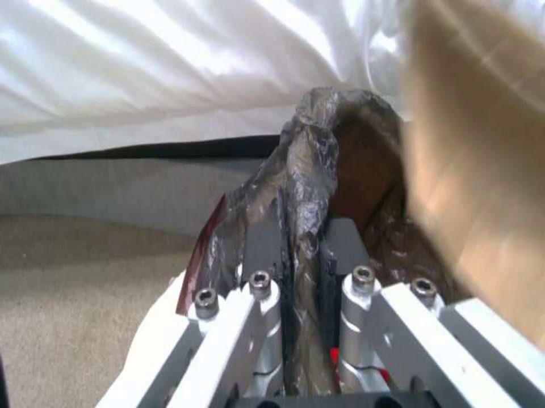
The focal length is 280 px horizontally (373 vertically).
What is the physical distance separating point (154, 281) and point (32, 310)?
22.2 cm

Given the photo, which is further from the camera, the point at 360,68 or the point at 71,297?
the point at 71,297

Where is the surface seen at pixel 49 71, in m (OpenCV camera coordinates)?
(-0.273, -0.125, 0.340)

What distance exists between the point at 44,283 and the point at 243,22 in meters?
0.562

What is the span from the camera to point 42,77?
343mm

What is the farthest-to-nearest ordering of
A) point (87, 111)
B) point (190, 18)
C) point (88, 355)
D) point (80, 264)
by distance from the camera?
point (80, 264)
point (88, 355)
point (87, 111)
point (190, 18)

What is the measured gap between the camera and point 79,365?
0.496m

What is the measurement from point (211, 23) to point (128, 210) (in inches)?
15.85

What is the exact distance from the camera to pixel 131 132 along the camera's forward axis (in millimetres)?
401

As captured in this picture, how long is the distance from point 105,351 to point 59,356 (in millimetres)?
75

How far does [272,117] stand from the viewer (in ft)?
1.322

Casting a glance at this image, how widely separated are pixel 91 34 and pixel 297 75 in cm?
25.2

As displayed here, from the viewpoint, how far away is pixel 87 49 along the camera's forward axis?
0.330 meters

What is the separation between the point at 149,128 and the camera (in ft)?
1.306

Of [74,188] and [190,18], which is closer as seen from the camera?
[190,18]

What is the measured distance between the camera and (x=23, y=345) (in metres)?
0.499

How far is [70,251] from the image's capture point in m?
0.603

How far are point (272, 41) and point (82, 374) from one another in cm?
52.5

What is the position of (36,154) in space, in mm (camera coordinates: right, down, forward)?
(-342, -57, 401)

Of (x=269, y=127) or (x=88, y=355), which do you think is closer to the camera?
(x=269, y=127)

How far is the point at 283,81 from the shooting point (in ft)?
1.234

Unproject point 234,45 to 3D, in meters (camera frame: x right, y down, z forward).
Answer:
(-0.045, -0.149, 0.341)

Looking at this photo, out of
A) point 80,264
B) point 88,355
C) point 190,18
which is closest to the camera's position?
point 190,18
